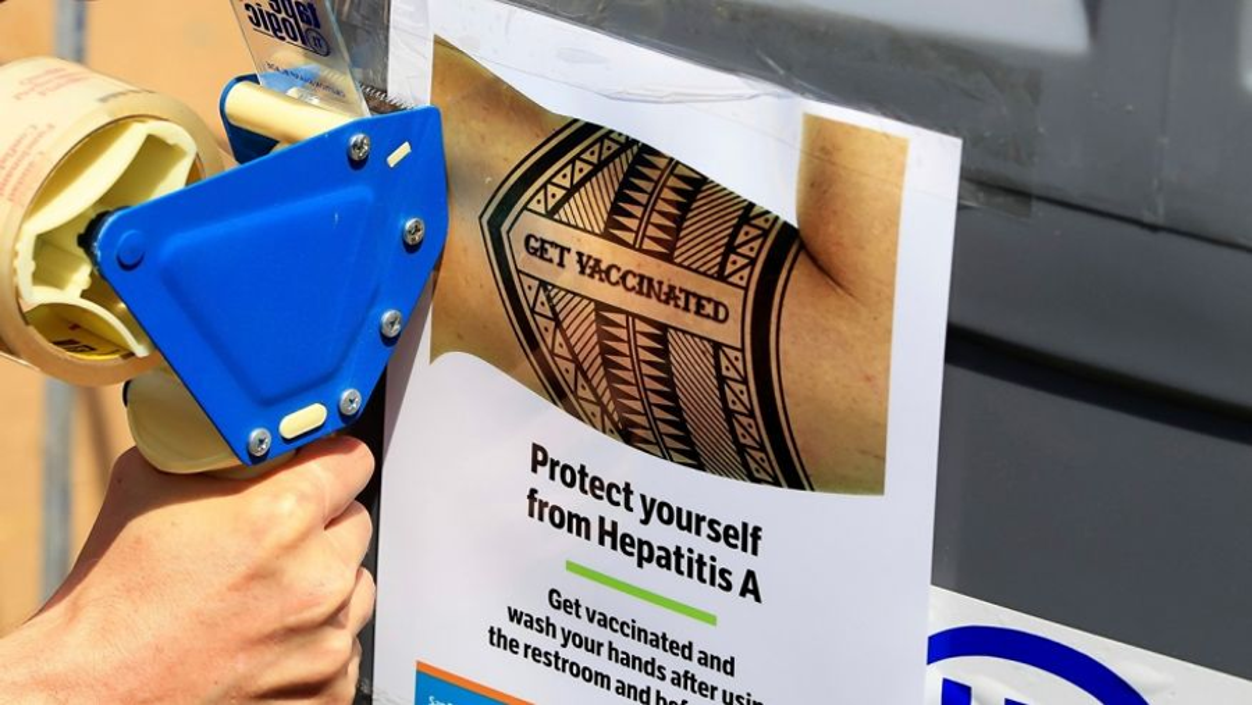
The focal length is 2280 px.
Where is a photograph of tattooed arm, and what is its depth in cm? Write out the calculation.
Position in the image: (675, 289)
Edge pixels: (450, 185), (888, 385)
Size in the image = sqrt((888 - 450)^2 + (385 - 185)^2) = 482 px
Actual size: about 17.3 cm
Distance from the camera = focal length * actual size / size in the image = 2280 * 17.3 / 482 = 81.8 cm
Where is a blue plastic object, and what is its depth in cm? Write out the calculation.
Position in the image: (284, 271)
Edge pixels: (167, 360), (443, 152)
Size in the image = sqrt((443 - 167)^2 + (360 - 152)^2) = 346 px
Actual size: about 12.5 cm
Distance from the camera = focal length * actual size / size in the image = 2280 * 12.5 / 346 = 82.4 cm
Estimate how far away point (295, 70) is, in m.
0.87
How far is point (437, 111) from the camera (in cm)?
85.3
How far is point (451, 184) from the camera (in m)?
0.86
